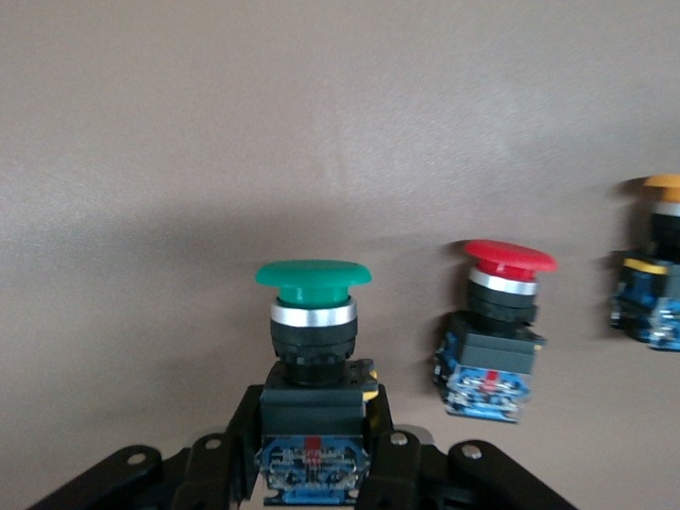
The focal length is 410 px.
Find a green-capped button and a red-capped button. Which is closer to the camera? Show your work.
Green-capped button: pixel (310, 284), depth ≈ 12.7 cm
Red-capped button: pixel (508, 260), depth ≈ 16.9 cm
Depths: 12.7 < 16.9
Answer: green-capped button
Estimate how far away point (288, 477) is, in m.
0.128
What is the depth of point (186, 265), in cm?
19.1
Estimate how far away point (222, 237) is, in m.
0.189
